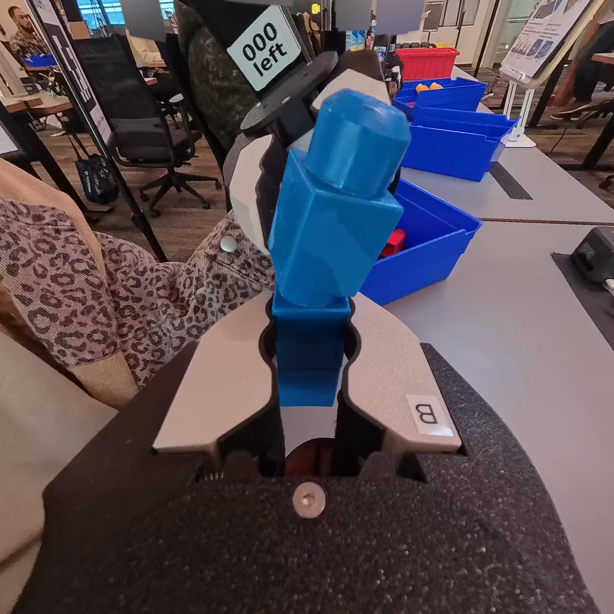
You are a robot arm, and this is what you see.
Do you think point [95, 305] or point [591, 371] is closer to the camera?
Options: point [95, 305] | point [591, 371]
point [95, 305]
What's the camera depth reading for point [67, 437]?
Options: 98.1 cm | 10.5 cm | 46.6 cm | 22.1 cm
22.1 cm
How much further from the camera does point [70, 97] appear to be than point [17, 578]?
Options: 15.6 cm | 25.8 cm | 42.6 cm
42.6 cm
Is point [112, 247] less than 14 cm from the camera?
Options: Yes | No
No
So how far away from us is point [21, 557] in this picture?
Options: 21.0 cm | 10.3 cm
21.0 cm
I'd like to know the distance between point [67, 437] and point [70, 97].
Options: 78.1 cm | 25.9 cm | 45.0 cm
78.1 cm
